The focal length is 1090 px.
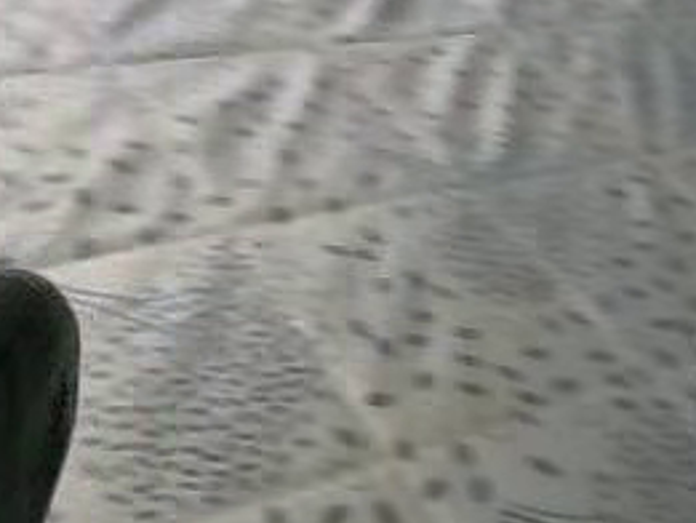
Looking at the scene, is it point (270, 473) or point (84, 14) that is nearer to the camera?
point (270, 473)

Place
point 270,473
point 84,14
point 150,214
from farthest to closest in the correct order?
point 84,14, point 150,214, point 270,473

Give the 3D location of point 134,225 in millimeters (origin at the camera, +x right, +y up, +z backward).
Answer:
(-69, 12, -350)

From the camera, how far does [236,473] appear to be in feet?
0.94

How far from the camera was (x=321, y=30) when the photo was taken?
0.47 meters

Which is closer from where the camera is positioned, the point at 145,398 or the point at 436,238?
the point at 145,398

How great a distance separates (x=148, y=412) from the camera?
29.4 cm

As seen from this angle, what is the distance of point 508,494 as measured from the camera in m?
0.30

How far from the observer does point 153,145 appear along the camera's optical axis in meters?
0.38

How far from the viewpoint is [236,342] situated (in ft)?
1.05

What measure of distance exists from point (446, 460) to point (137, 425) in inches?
3.40

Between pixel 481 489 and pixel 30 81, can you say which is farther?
pixel 30 81

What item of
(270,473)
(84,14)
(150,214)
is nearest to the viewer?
(270,473)

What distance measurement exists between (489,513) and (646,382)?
0.09 metres

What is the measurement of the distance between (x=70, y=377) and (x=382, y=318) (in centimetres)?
24.3

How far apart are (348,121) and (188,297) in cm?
12.3

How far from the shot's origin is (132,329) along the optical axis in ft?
1.03

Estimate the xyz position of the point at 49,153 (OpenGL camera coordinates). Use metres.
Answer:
(-0.101, 0.037, -0.368)

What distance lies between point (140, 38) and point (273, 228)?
4.70 inches

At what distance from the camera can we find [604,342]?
1.176 feet

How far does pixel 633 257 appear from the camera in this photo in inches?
15.69

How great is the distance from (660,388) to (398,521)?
0.11 m

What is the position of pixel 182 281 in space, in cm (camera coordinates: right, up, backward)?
(-5.1, -0.6, -33.6)
